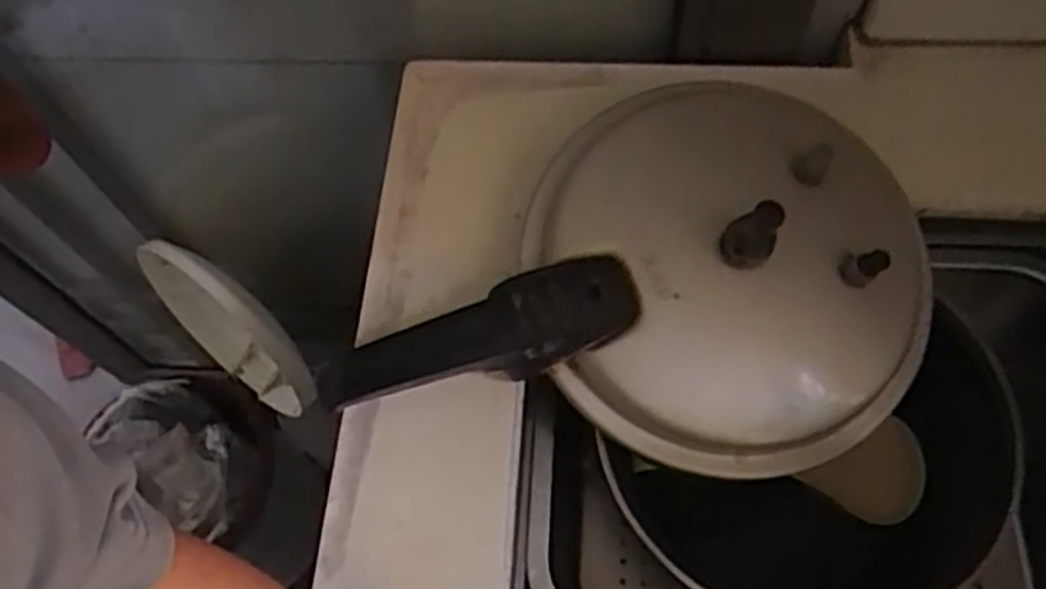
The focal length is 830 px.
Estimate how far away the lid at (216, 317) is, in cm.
91.7
